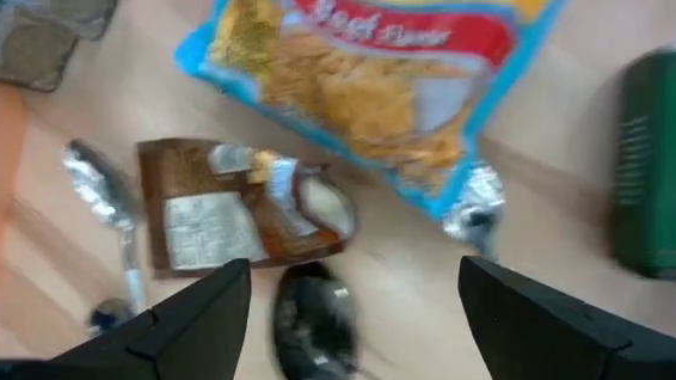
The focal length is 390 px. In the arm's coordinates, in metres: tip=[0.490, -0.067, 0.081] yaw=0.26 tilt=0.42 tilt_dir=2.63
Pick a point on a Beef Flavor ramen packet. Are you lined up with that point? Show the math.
Beef Flavor ramen packet: at (385, 77)
Where the gripper would land: (401, 240)
Offset right in the picture ~ -0.002 m
Offset up in the picture ~ 0.067 m
Picture right, in the arm's axes = (cos(yaw), sin(yaw)) = (cos(0.26), sin(0.26)) = (0.966, 0.257)
Picture up, in the arm's axes = (-sin(yaw), cos(yaw)) = (-0.257, 0.966)
Move = offset right * picture right + offset up * picture up = -0.002 * (0.966, 0.257) + 0.067 * (-0.257, 0.966) = (-0.019, 0.064) m
Target = tip + move = (0.490, -0.067) + (-0.019, 0.064) = (0.471, -0.003) m
Length of the move = sqrt((-0.019)**2 + 0.064**2) = 0.067 m
Lined up (within 0.02 m)? 0.067 >= 0.02, so no
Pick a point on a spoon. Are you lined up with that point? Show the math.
Spoon: at (102, 187)
Where the gripper would land: (401, 240)
Offset right in the picture ~ -0.158 m
Offset up in the picture ~ 0.025 m
Picture right, in the arm's axes = (cos(yaw), sin(yaw)) = (cos(0.26), sin(0.26)) = (0.966, 0.257)
Picture up, in the arm's axes = (-sin(yaw), cos(yaw)) = (-0.257, 0.966)
Move = offset right * picture right + offset up * picture up = -0.158 * (0.966, 0.257) + 0.025 * (-0.257, 0.966) = (-0.159, -0.016) m
Target = tip + move = (0.490, -0.067) + (-0.159, -0.016) = (0.331, -0.083) m
Length of the move = sqrt((-0.159)**2 + (-0.016)**2) = 0.160 m
Lined up (within 0.02 m)? 0.160 >= 0.02, so no
